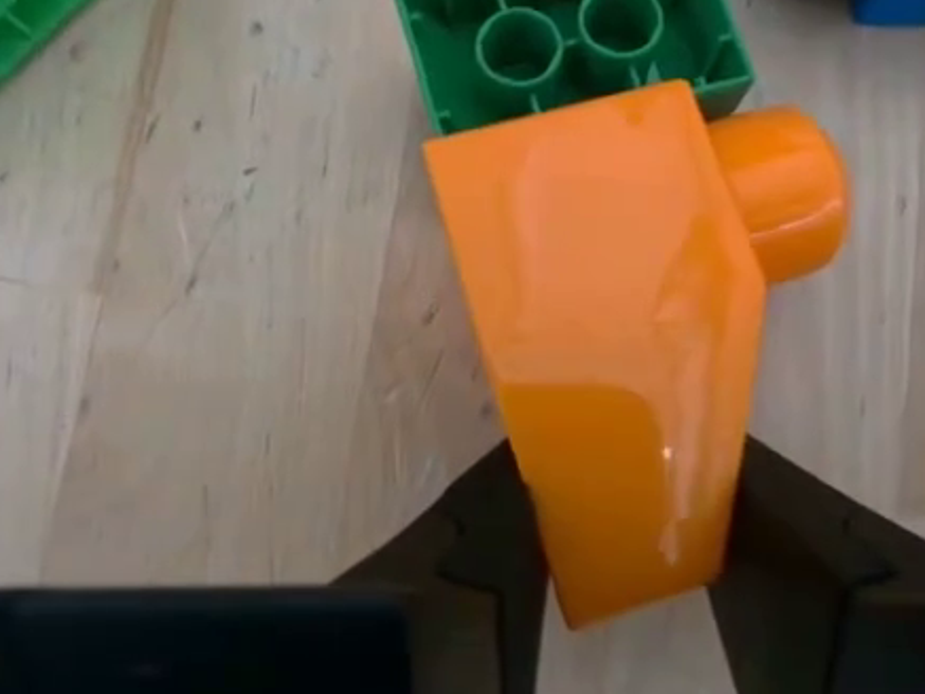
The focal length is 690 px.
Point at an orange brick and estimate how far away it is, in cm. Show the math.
Position in the image: (621, 345)
Opposite edges: (560, 111), (705, 583)
Span in pixels = √((705 − 560)² + (583 − 111)²) = 494 px
Actual span ≈ 5.9 cm
Distance = focal length × actual span / span in pixels = 690 × 5.9 / 494 = 8.2 cm
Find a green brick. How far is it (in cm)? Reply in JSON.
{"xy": [570, 28], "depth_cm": 10.5}
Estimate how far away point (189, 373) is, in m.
0.116
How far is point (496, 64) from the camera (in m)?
0.105
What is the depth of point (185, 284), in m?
0.118
